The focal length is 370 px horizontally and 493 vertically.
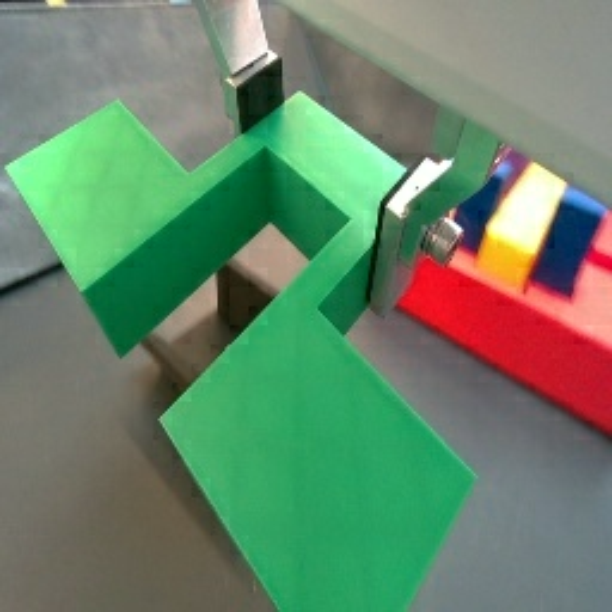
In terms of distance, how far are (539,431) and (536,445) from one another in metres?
0.013

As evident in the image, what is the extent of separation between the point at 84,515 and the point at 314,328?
185 mm

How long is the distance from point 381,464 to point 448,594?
0.154m

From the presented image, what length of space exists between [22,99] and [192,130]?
0.177 m

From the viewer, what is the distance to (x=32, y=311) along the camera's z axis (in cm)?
31.7

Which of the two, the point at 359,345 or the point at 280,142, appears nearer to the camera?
the point at 280,142

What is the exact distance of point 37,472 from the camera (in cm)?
22.7

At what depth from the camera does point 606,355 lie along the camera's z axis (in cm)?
26.2

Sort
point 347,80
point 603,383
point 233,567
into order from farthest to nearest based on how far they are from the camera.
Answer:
point 347,80 → point 603,383 → point 233,567

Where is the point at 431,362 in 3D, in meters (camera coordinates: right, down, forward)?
(0.113, 0.036, 0.319)

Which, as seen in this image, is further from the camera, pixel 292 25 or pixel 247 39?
pixel 292 25

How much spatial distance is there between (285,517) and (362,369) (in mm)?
36

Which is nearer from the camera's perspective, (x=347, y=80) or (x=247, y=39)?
(x=247, y=39)

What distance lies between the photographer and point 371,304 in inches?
5.48

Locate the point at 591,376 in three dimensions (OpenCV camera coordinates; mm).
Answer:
(215, 39, 272)

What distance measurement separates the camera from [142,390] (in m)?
0.273

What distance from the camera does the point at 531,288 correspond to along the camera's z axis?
0.304 meters

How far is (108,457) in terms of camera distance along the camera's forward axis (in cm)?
23.7

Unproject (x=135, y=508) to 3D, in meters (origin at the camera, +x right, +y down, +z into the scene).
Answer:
(-0.097, 0.089, 0.218)

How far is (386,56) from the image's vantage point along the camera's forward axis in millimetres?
75

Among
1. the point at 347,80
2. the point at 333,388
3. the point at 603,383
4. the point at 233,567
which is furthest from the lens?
the point at 347,80

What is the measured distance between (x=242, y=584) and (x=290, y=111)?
18.0 centimetres

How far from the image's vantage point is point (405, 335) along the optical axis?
1.107 feet
